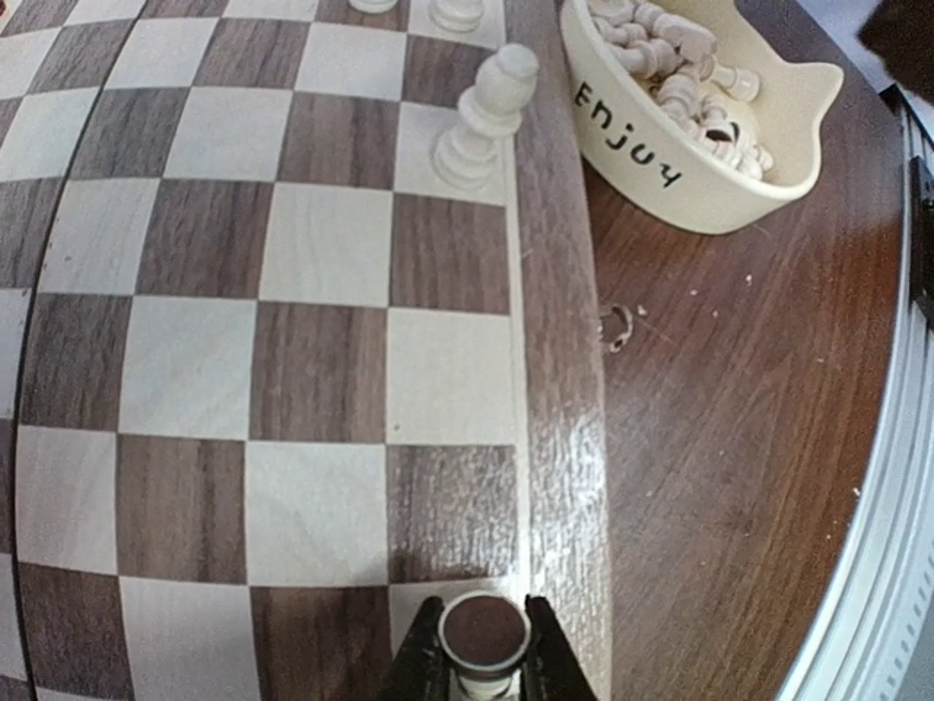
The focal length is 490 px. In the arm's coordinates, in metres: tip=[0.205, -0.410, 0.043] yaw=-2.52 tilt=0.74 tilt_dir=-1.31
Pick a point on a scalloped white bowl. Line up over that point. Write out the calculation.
Scalloped white bowl: at (657, 167)
Spot straight below the gripper: (485, 619)
Gap right in the image ≈ 0.063 m
Gap up in the image ≈ 0.131 m
Image right, in the arm's axes = (cos(yaw), sin(yaw)) = (cos(-2.52), sin(-2.52)) = (-0.813, -0.582)
Image up, in the arm's axes = (-sin(yaw), cos(yaw)) = (0.582, -0.813)
Move = gap right × image right + gap up × image up = 0.063 × (-0.813, -0.582) + 0.131 × (0.582, -0.813) = (0.025, -0.143) m
New position = tip + move = (0.205, -0.410) + (0.025, -0.143) = (0.230, -0.553) m
Length of the move = √(0.025² + (-0.143)²) = 0.145 m
Already lined up (within 0.02 m)? 0.145 ≥ 0.02, so no
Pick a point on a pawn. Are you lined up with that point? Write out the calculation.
Pawn: at (491, 105)
Spot straight below the gripper: (485, 619)
Gap right in the image ≈ -0.007 m
Gap up in the image ≈ 0.103 m
Image right, in the arm's axes = (cos(yaw), sin(yaw)) = (cos(-2.52), sin(-2.52)) = (-0.813, -0.582)
Image up, in the arm's axes = (-sin(yaw), cos(yaw)) = (0.582, -0.813)
Move = gap right × image right + gap up × image up = -0.007 × (-0.813, -0.582) + 0.103 × (0.582, -0.813) = (0.066, -0.080) m
New position = tip + move = (0.205, -0.410) + (0.066, -0.080) = (0.271, -0.490) m
Length of the move = √(0.066² + (-0.080)²) = 0.104 m
Lined up (within 0.02 m)? 0.104 ≥ 0.02, so no
